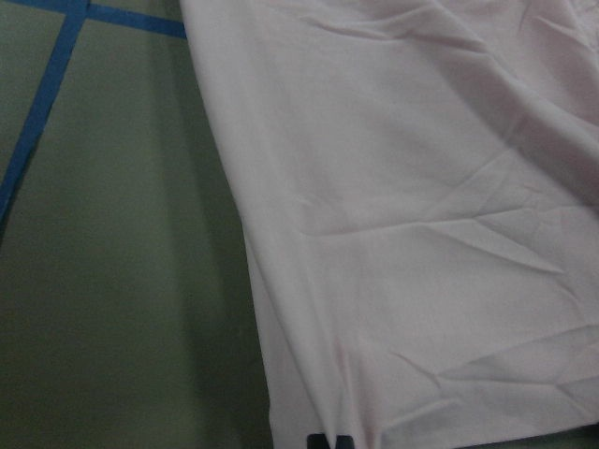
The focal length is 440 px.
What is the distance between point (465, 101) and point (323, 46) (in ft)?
0.29

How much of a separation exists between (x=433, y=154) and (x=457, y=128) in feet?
0.08

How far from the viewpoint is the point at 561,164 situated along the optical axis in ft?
0.82

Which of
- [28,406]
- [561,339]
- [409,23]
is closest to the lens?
[28,406]

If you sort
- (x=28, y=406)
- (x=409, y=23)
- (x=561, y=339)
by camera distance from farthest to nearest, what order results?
(x=409, y=23), (x=561, y=339), (x=28, y=406)

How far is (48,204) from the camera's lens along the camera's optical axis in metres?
0.21

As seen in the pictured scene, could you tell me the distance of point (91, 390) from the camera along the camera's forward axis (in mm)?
190

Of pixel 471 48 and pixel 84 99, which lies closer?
pixel 84 99

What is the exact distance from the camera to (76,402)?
188mm

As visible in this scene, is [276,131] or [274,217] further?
[276,131]

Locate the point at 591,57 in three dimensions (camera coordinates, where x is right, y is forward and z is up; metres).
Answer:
(0.189, 0.279, 0.110)

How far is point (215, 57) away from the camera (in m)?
0.23

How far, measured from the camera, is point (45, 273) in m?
0.20

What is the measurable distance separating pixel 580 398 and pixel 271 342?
0.16 meters

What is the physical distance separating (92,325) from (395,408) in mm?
144

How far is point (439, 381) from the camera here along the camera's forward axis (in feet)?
0.68

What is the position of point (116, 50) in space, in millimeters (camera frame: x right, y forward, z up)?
(-100, 236, 96)

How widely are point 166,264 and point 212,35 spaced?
0.416 feet

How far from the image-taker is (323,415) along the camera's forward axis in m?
0.16

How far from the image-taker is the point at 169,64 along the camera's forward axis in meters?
0.24

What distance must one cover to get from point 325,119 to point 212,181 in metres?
0.07

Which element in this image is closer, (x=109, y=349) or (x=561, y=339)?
(x=109, y=349)

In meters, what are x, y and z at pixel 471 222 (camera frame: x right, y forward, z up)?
(0.092, 0.235, 0.003)
